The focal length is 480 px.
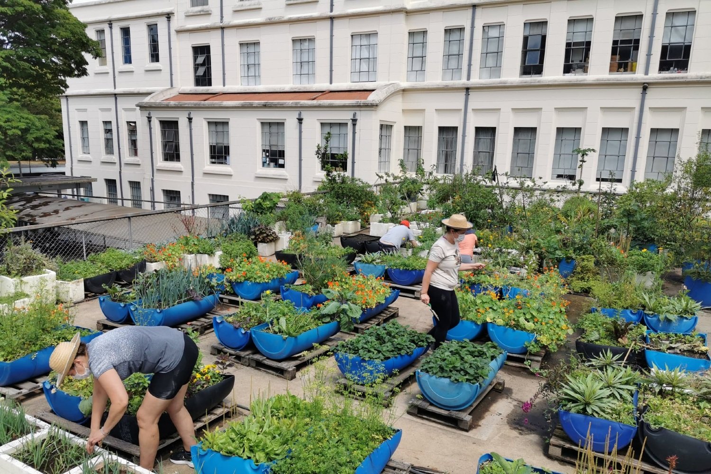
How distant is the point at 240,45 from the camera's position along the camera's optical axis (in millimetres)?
21969

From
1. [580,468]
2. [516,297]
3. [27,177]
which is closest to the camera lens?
[580,468]

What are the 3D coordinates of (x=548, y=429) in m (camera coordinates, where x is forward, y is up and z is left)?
(5.27, -2.11, -2.12)

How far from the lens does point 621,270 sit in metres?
9.33

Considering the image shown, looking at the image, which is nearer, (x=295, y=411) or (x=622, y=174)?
(x=295, y=411)

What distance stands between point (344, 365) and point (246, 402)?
1255 millimetres

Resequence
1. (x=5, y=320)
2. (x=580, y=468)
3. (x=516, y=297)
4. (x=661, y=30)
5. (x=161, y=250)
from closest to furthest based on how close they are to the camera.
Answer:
(x=580, y=468)
(x=5, y=320)
(x=516, y=297)
(x=161, y=250)
(x=661, y=30)

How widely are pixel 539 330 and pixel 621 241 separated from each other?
5434 millimetres

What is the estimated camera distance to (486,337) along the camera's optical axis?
7.39m

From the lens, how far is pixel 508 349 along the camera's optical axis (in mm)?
6777

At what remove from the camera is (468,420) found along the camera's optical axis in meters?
5.17

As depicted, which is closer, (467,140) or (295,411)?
(295,411)

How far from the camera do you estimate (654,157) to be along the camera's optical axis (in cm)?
1587

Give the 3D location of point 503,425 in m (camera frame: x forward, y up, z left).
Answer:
(5.36, -2.11, -1.65)

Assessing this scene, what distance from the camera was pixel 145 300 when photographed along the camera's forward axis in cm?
732

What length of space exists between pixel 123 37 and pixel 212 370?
25.3 meters

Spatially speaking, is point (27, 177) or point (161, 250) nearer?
point (161, 250)

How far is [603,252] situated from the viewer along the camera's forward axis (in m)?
9.86

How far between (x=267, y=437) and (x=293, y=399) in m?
0.61

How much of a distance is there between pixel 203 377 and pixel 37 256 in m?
5.67

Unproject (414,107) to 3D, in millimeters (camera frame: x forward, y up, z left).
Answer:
(19047, 5145, -2342)

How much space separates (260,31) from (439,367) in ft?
64.6

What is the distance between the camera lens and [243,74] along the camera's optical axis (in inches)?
875
